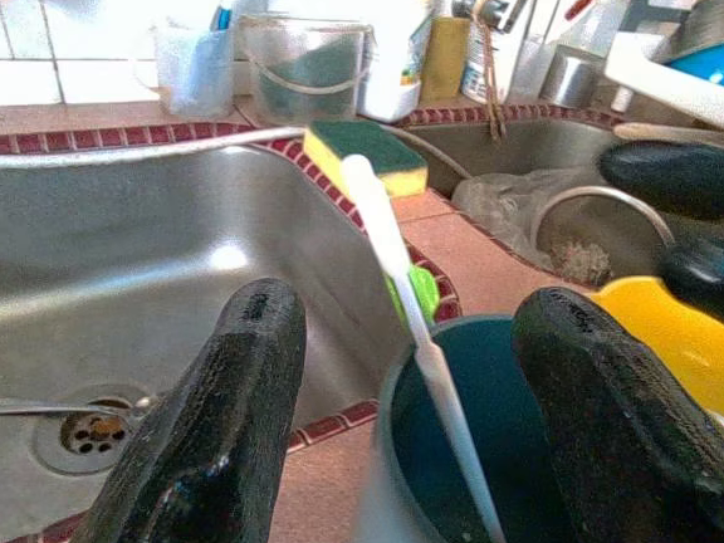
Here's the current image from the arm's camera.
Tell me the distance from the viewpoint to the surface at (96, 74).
~45.6 centimeters
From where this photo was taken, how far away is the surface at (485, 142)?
~64.1 centimeters
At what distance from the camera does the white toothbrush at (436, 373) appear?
~13.7 centimeters
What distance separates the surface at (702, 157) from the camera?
~18.7 centimeters
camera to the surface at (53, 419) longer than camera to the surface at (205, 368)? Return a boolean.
true
